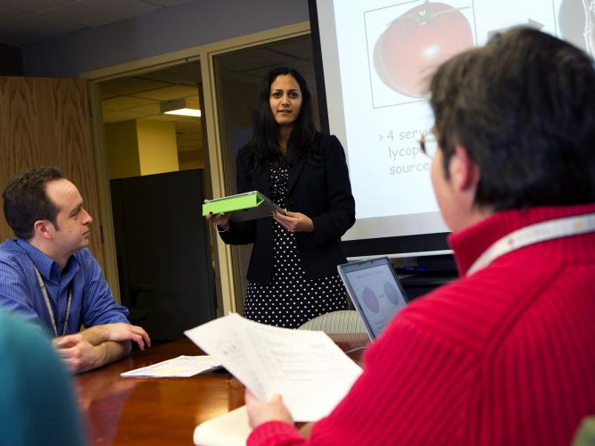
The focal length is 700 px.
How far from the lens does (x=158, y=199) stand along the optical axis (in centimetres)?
651

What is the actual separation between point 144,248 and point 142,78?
1.56 m

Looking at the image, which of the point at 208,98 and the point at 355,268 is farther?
the point at 208,98

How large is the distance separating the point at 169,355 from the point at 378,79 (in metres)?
1.77

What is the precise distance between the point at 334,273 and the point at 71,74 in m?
3.42

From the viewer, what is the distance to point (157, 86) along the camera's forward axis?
6.57 metres

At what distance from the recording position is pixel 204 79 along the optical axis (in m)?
4.64

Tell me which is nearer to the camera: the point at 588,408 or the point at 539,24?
the point at 588,408

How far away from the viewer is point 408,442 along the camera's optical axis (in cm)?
66

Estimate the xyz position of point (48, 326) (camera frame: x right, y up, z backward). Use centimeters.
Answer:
(-73, -30, -203)

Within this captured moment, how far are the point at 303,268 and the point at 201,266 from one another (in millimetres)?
3870

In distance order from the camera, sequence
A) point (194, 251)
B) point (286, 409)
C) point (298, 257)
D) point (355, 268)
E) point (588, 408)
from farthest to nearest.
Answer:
point (194, 251) → point (298, 257) → point (355, 268) → point (286, 409) → point (588, 408)

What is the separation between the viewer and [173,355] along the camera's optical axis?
1897mm

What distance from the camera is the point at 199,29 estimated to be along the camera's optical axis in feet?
15.2

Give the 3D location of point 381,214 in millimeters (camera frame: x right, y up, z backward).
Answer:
(380, 38, -3168)

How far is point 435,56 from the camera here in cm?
308

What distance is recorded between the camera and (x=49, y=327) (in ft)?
6.65

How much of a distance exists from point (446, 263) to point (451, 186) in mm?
2459

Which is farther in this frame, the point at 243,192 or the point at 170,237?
the point at 170,237

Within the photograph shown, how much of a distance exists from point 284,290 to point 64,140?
2.89m

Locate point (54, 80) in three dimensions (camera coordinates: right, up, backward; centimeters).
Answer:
(-166, 97, -476)

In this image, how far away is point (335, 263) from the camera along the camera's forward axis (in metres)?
2.52

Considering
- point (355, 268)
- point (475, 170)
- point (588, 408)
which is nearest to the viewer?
point (588, 408)
